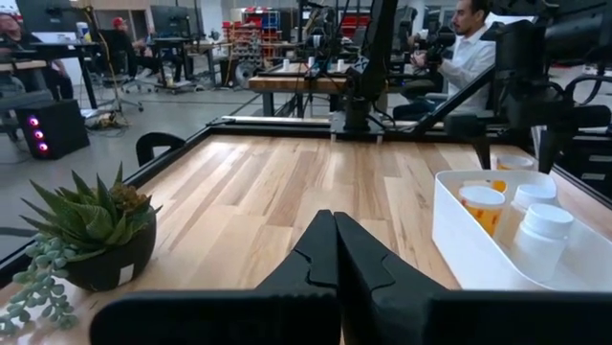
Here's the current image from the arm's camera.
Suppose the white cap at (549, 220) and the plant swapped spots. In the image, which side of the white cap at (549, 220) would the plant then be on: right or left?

Right.

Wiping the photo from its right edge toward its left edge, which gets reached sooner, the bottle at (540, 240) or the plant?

The bottle.

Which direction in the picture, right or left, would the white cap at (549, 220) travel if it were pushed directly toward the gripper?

Left.

